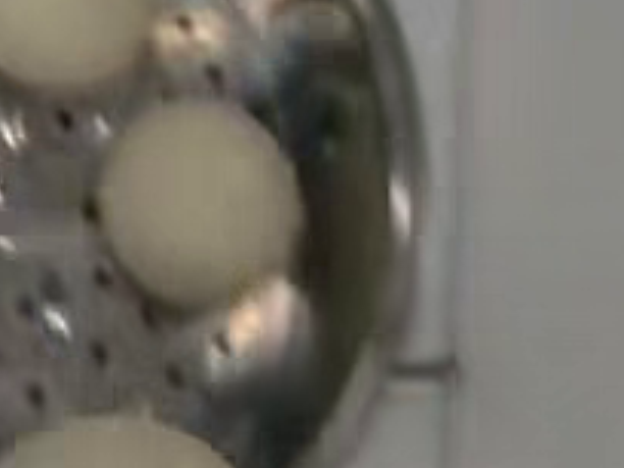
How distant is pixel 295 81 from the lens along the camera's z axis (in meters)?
0.392

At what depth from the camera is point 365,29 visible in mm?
376

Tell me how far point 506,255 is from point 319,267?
0.277 meters

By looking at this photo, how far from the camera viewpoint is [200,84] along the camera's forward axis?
39.5cm

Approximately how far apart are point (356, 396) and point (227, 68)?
0.460ft

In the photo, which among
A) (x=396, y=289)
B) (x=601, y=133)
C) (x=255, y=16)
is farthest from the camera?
(x=601, y=133)

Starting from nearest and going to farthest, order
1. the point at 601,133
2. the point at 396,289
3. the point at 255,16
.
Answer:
the point at 396,289, the point at 255,16, the point at 601,133

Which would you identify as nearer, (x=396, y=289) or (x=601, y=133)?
(x=396, y=289)

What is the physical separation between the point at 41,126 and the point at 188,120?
2.11 inches

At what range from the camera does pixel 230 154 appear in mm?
358

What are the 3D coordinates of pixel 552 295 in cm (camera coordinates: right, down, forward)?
(12.7, 3.5, 59.6)

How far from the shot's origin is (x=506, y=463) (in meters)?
0.593

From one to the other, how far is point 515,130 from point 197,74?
29.8cm

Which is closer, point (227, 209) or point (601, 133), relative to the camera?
point (227, 209)

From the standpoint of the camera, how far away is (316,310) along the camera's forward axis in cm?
36.5

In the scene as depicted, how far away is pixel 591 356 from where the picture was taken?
563 millimetres

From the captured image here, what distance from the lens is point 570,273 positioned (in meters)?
0.589

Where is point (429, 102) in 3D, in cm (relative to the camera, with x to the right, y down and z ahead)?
(6.7, -7.9, 66.0)

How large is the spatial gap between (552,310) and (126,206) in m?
0.312

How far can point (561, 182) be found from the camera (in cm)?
60.9

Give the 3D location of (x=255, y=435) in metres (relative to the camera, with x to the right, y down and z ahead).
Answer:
(-0.019, 0.069, 0.345)

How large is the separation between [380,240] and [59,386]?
12.1 centimetres
